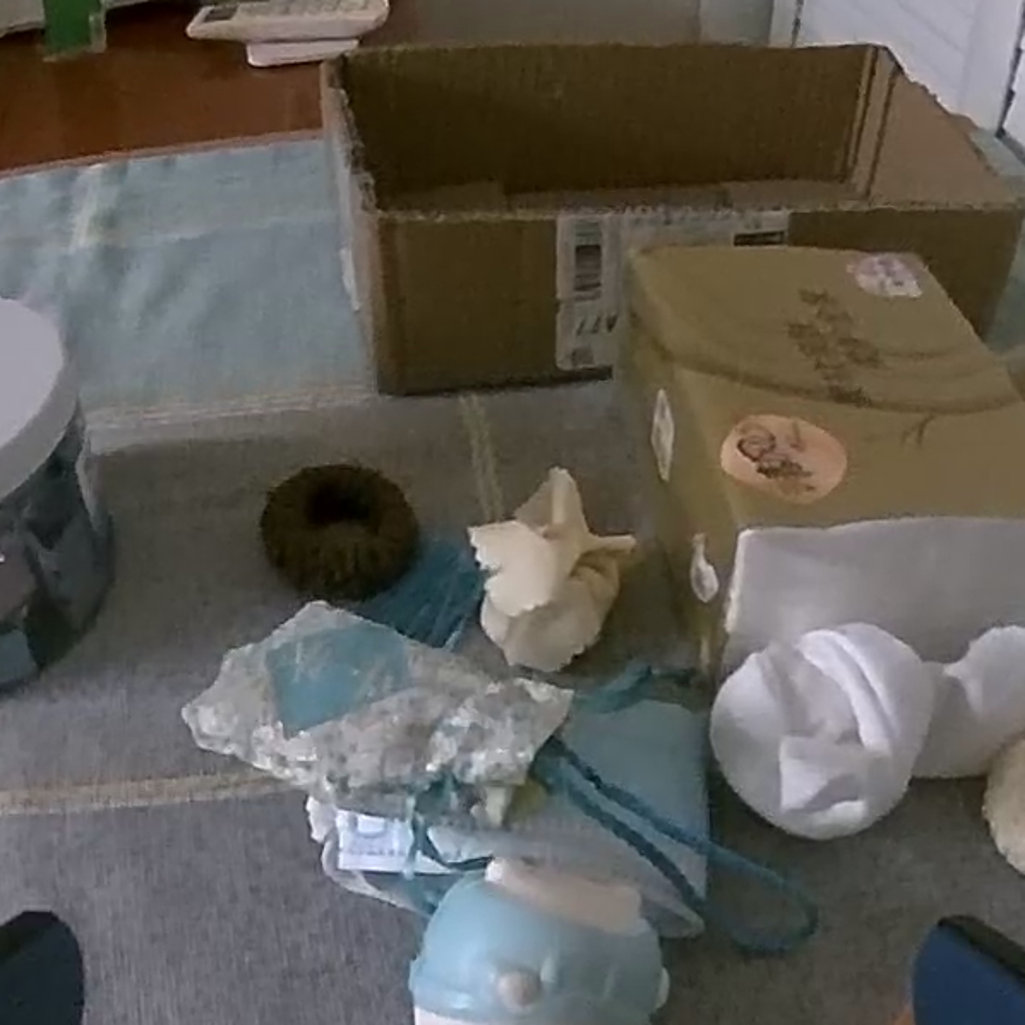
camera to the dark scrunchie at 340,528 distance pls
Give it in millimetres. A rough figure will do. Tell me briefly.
Roughly 362 mm.
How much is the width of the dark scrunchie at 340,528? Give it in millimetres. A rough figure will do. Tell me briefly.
Approximately 41 mm.
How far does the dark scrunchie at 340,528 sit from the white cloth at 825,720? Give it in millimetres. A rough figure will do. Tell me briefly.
About 154 mm apart.
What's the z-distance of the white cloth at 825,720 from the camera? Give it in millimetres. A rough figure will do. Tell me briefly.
I'd estimate 275 mm.
